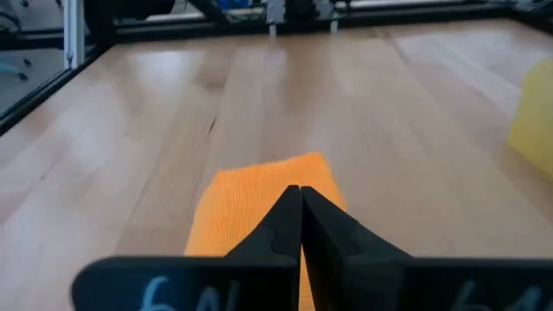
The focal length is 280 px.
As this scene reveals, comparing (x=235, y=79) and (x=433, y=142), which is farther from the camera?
(x=235, y=79)

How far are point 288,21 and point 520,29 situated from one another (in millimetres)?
369

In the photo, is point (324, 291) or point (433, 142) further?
point (433, 142)

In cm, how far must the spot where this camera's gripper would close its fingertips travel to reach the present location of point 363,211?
10.0

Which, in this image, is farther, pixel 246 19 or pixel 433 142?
pixel 246 19

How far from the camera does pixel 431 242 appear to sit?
0.566 feet

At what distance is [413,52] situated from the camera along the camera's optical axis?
0.398 meters

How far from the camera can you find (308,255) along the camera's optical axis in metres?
0.089

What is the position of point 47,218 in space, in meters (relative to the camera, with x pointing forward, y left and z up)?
(0.207, 0.170, -0.047)

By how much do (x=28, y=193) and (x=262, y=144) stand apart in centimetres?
19.7

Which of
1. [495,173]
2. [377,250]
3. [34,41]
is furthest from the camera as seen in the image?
[34,41]

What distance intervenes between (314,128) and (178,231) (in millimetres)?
153

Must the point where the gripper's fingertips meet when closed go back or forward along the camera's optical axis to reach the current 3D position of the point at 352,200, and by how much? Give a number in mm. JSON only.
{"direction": "forward", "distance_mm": 92}

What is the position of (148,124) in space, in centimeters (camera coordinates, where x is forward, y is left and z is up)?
(29.6, 13.5, 3.2)

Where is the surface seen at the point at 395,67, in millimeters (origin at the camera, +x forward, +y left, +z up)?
(363, -154, 113)

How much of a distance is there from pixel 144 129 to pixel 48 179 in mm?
92

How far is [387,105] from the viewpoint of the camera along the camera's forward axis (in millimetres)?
295

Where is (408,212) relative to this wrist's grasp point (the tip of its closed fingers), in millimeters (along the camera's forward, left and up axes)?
(81, -79, -20)

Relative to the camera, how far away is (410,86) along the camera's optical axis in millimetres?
322

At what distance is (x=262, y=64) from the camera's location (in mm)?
396

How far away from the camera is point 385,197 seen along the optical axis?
0.202 meters

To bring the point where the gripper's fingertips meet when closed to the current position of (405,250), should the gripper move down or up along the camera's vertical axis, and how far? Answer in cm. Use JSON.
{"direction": "down", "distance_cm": 3.9}

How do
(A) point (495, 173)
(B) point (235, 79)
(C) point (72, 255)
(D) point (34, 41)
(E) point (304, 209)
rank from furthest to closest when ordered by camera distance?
(D) point (34, 41) → (B) point (235, 79) → (A) point (495, 173) → (C) point (72, 255) → (E) point (304, 209)

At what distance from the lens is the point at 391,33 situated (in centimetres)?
46.2

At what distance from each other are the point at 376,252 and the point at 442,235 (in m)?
0.145

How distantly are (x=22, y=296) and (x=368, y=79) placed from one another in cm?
36.3

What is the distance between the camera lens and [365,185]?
21.1 centimetres
